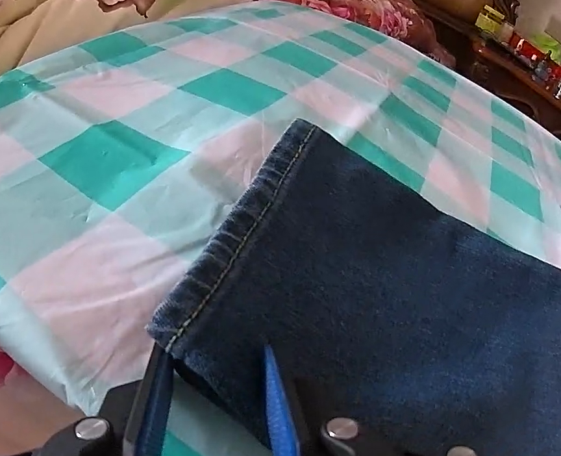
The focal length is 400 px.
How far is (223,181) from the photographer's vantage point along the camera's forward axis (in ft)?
0.61

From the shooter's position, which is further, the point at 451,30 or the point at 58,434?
the point at 451,30

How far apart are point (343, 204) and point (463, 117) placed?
28.9cm

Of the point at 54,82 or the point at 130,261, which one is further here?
the point at 54,82

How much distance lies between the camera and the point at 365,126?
278 millimetres

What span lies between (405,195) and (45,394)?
0.803 feet

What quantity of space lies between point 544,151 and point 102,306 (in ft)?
1.68

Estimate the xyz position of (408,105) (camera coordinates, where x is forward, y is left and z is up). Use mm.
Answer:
(347, -121, 113)

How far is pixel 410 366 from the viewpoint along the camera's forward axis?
0.14 m

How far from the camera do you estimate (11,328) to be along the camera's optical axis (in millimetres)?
109

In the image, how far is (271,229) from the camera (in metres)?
0.15

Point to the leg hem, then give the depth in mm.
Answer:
(253, 231), 146 mm

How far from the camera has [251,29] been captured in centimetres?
36.8

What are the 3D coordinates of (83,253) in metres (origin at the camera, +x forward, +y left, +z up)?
(0.135, 0.073, -0.009)

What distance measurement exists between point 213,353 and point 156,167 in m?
0.10

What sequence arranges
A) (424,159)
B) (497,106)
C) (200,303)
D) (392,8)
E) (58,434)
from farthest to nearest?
(392,8) > (497,106) > (424,159) > (200,303) > (58,434)

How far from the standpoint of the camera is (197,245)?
15.4 centimetres

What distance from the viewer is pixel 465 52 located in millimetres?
1074
